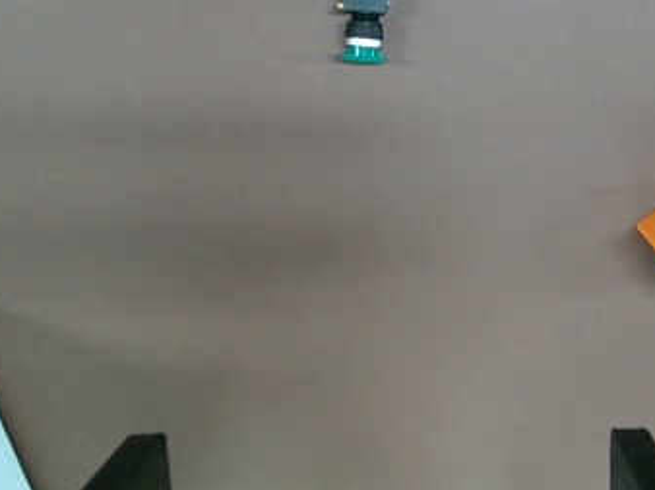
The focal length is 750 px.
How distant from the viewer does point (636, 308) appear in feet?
2.06

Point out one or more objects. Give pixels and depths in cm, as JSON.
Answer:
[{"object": "green switch", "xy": [367, 10], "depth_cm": 55.2}]

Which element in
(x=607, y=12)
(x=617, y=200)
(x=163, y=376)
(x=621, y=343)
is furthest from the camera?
(x=163, y=376)

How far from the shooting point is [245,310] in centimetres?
67.5

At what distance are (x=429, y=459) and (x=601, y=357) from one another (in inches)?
7.24

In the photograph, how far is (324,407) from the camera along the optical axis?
69.7cm

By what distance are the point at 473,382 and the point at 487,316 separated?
0.06 metres

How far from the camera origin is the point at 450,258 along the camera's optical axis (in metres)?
0.64

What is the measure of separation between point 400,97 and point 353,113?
40mm

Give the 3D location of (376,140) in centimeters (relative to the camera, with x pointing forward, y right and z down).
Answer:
(61.0, 4.1, -8.6)

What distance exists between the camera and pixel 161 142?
63.4cm

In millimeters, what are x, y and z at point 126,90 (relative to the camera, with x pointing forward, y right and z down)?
(623, -159, -126)

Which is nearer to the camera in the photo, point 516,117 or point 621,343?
point 516,117

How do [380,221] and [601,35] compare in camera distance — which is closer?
[601,35]

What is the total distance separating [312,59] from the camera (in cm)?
59.5

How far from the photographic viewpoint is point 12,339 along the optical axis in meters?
0.71

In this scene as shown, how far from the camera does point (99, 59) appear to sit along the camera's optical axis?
2.025 feet
